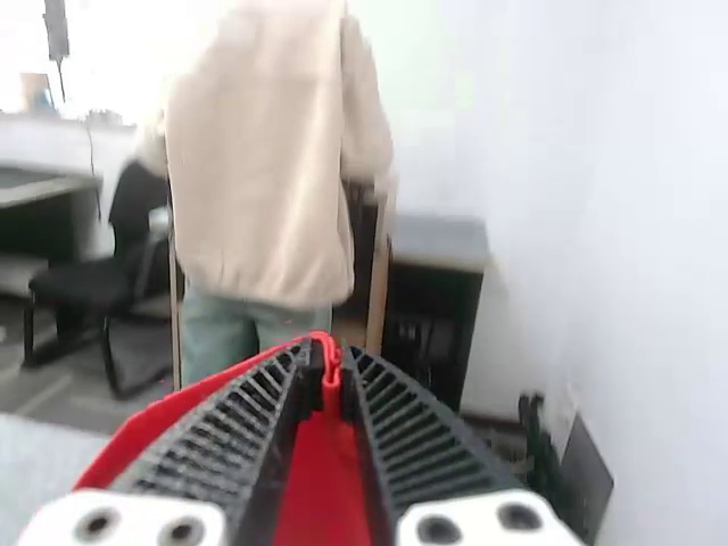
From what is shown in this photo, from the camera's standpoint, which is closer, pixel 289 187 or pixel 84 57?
pixel 289 187

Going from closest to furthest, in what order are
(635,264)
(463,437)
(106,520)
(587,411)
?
(106,520), (463,437), (635,264), (587,411)

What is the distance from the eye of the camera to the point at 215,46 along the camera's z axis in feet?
2.871

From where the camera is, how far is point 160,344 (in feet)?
7.602

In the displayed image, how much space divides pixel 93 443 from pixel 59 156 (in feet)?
6.355

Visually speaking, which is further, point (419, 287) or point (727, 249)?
point (419, 287)

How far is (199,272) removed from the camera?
3.405ft

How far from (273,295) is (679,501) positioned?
79.6 cm

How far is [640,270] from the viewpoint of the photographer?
1.094 m

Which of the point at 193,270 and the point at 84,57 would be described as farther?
the point at 84,57

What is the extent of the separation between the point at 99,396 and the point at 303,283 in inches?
54.30

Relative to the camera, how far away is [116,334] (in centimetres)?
237.5

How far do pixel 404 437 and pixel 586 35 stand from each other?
1521 millimetres

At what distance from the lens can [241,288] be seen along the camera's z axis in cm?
101.8

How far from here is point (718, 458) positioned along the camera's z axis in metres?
0.792

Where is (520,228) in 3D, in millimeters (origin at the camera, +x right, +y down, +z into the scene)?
(491, -116, 1561)

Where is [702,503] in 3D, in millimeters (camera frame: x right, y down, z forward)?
(548, 377, 817)

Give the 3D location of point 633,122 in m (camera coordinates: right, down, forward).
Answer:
(0.631, -0.331, 1.190)

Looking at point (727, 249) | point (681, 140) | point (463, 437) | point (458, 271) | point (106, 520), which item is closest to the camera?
point (106, 520)

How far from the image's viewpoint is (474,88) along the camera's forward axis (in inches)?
58.26

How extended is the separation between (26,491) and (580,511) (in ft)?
3.923

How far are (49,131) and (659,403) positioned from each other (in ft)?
7.777

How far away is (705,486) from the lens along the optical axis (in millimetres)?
815
